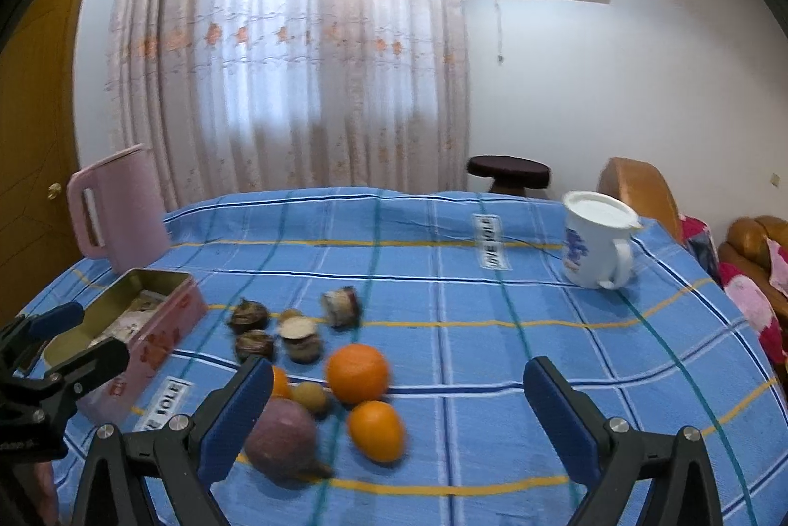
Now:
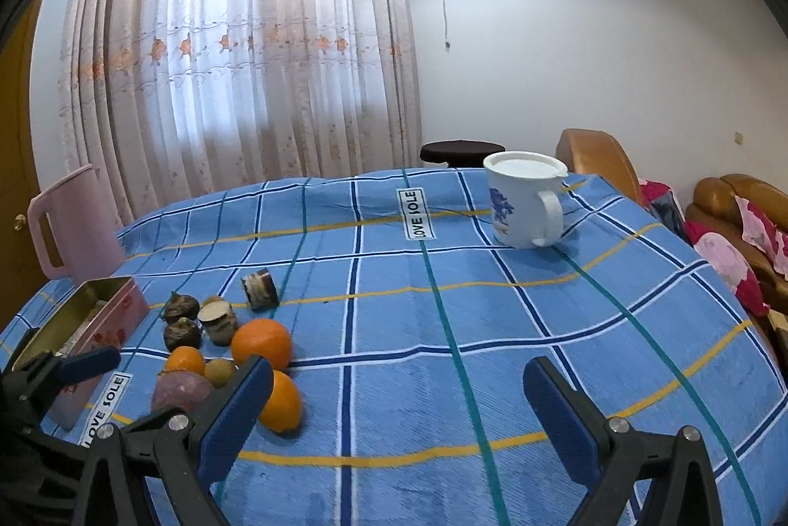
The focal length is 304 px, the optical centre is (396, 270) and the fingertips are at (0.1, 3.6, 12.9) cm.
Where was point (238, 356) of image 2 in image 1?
[334, 382]
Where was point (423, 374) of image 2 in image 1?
[518, 410]
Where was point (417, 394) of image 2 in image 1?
[514, 429]
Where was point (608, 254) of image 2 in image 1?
[665, 303]
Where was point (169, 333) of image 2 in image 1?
[243, 345]
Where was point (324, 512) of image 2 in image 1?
out of view
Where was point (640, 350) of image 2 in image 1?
[687, 396]
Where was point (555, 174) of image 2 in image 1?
[629, 224]
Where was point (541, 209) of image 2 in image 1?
[614, 256]
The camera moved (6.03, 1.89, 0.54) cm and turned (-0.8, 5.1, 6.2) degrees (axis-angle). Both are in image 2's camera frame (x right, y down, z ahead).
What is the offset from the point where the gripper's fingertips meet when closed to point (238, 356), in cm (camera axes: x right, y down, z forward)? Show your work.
Match in image 1: (334, 382)
Lens distortion: too large to triangulate
Estimated depth ≈ 18.8 cm
Right of the camera ≈ -11.2 cm
Down from the camera ≈ 6.1 cm
From the fingertips = (right, down, depth) − fingertips = (-11.2, 6.1, 18.8) − (0.1, 3.6, 12.9) = (-11.3, 2.5, 5.9) cm
Between the fingers? no
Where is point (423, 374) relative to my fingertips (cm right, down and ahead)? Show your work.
Match in image 1: (518, 410)
Lens distortion: too large to triangulate
Estimated depth ≈ 19.0 cm
Right of the camera ≈ 1.8 cm
Down from the camera ≈ 6.8 cm
From the fingertips = (right, down, depth) − fingertips = (1.8, 6.8, 19.0) − (0.1, 3.6, 12.9) = (1.7, 3.2, 6.1) cm
Between the fingers? no
